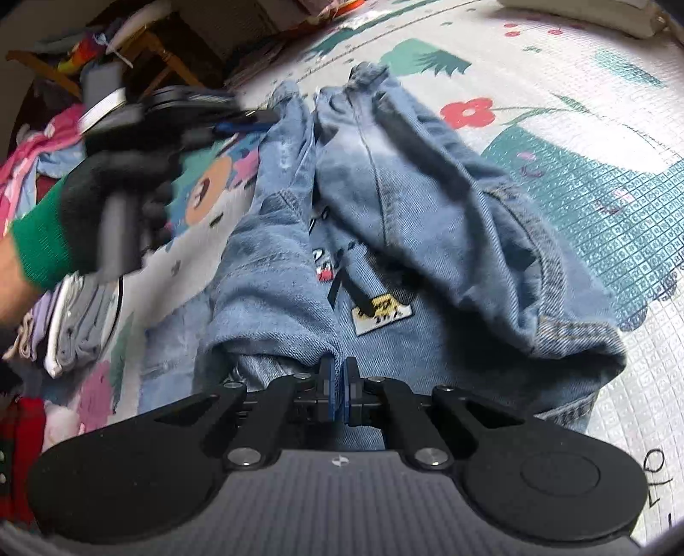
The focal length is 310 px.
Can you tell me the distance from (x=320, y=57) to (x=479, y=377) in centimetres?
68.8

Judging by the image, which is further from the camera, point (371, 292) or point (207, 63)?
point (207, 63)

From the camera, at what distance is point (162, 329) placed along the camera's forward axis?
0.326 meters

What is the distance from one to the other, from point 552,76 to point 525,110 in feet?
0.261

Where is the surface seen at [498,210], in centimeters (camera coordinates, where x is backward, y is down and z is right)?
(-14.7, -4.1, 8.5)

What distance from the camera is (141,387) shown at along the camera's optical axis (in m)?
0.300

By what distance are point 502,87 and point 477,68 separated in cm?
6.4

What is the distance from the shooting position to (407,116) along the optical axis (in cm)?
22.2

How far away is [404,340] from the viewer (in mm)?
157

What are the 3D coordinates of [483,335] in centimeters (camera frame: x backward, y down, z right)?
(-13.7, 2.2, 7.0)

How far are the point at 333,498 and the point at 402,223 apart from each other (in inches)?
6.25

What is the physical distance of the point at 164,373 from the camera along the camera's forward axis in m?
0.285

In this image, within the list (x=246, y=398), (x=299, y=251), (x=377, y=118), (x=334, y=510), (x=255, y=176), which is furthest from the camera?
(x=255, y=176)

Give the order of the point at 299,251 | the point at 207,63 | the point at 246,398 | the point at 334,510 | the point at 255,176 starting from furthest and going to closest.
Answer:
the point at 207,63
the point at 255,176
the point at 299,251
the point at 246,398
the point at 334,510

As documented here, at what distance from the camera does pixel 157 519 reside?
0.034m

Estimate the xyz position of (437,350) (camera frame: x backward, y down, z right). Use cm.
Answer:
(-14.6, 3.0, 5.0)

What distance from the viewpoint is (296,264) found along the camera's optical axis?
16.0cm

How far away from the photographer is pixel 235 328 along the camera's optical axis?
0.466ft

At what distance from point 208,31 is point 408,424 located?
5.018 feet

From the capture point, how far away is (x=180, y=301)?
1.088 ft

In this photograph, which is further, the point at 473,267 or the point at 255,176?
the point at 255,176

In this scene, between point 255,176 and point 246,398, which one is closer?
point 246,398

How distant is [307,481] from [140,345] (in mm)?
382
